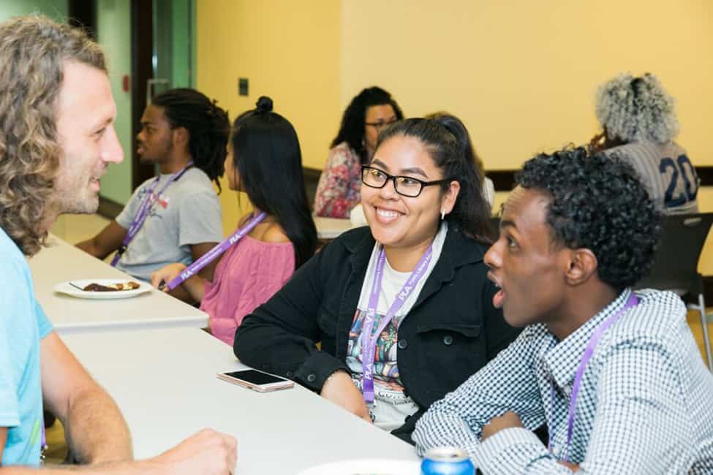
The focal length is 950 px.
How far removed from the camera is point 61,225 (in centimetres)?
983

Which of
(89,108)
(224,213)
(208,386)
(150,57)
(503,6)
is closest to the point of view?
(89,108)

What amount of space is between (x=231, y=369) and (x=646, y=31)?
5.01 metres

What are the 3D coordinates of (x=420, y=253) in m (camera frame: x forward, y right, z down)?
(2.33, 0.16, 0.04)

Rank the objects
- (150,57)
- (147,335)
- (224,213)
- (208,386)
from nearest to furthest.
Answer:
(208,386), (147,335), (224,213), (150,57)

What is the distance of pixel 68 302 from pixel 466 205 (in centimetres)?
129

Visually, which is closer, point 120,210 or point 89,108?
point 89,108

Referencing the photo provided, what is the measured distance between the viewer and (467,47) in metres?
5.82

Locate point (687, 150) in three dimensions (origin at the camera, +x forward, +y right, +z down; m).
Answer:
(6.49, 2.27, -0.59)

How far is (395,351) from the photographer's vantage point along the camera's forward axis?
86.7 inches

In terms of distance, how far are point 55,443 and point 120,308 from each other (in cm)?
125

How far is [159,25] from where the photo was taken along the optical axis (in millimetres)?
9133

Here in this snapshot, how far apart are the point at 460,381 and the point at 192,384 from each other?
1.99ft

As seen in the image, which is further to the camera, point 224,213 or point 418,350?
point 224,213

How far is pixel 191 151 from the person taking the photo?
423 cm

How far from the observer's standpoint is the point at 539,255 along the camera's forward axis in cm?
155

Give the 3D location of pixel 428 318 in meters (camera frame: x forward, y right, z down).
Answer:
(2.18, 0.17, 0.19)

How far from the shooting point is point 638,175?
1623 millimetres

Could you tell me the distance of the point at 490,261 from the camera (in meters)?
1.63

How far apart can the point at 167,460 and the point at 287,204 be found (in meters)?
1.88

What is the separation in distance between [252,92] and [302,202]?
4.14m

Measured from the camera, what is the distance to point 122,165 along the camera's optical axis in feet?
32.4

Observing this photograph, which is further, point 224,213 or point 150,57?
point 150,57
